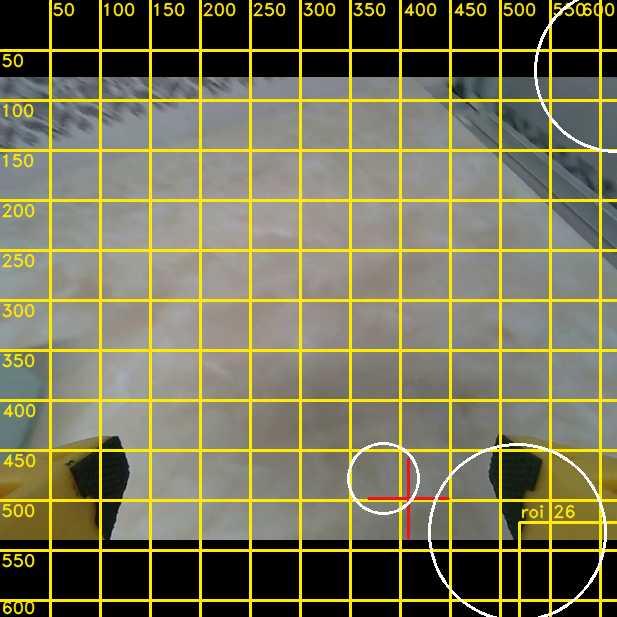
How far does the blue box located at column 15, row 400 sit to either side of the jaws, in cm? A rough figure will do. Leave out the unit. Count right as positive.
-17
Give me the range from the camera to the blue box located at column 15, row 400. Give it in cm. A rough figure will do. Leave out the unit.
21
